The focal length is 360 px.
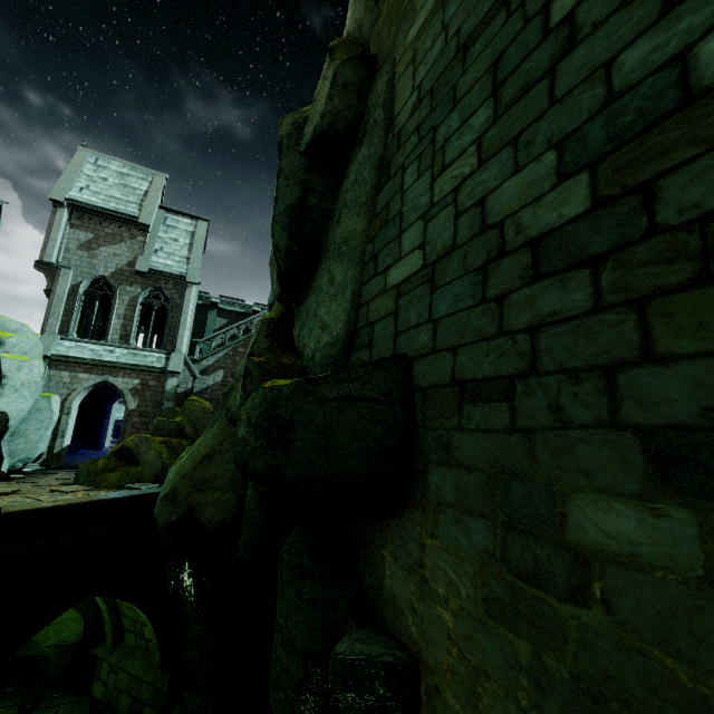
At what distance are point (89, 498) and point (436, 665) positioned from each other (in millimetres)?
11400

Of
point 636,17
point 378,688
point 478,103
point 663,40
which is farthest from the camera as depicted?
point 478,103

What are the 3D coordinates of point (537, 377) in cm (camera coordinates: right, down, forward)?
(161, 18, 319)

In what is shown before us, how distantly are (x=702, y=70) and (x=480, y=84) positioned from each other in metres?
2.79

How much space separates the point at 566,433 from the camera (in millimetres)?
2871

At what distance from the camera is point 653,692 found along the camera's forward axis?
215cm

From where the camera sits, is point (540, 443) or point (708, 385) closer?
point (708, 385)

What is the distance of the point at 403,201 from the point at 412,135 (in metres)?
1.17

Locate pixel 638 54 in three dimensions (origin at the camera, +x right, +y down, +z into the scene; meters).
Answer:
(2.22, -2.39, 2.81)

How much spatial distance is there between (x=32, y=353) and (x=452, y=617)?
23627 millimetres

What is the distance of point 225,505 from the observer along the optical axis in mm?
9727

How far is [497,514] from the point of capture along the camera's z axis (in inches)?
132

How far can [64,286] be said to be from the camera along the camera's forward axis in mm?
21844

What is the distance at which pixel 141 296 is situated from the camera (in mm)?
23781

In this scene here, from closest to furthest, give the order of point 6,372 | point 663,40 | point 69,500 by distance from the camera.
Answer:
1. point 663,40
2. point 69,500
3. point 6,372

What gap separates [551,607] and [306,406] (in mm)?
3690

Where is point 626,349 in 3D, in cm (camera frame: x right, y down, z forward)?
(194, -5, 257)

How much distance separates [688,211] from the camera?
92.7 inches

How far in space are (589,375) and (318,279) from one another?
6.55 meters

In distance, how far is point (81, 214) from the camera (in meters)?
23.1

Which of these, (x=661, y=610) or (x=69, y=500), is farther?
(x=69, y=500)

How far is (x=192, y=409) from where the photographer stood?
21.4 meters

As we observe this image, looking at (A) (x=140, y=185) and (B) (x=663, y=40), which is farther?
(A) (x=140, y=185)
